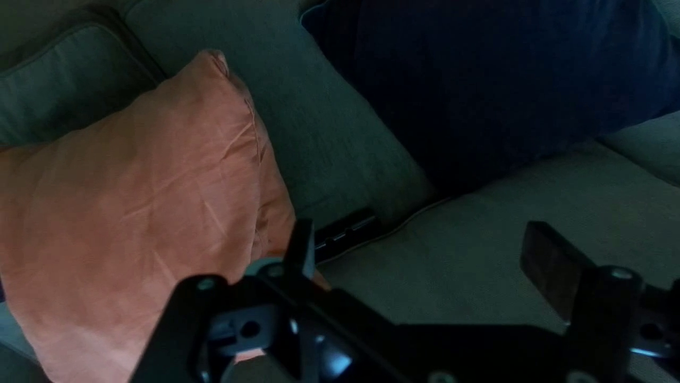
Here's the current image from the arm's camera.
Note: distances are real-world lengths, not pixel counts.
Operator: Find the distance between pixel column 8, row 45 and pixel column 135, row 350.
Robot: Approximately 59.9 cm.
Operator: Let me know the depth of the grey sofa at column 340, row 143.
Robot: Approximately 69.8 cm.
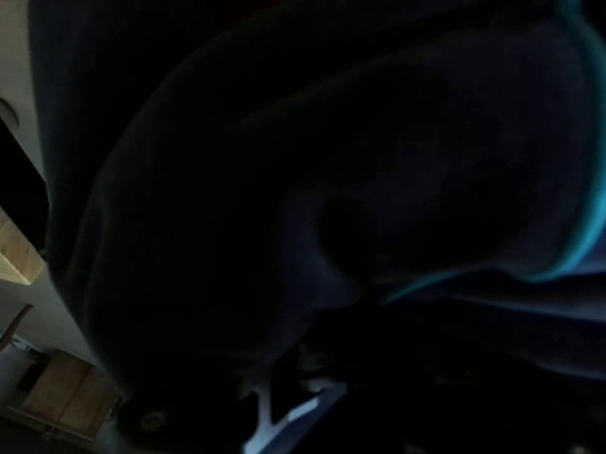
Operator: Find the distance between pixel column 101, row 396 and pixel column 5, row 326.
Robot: Approximately 86.4 cm.
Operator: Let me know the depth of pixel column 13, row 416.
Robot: Approximately 333.7 cm.
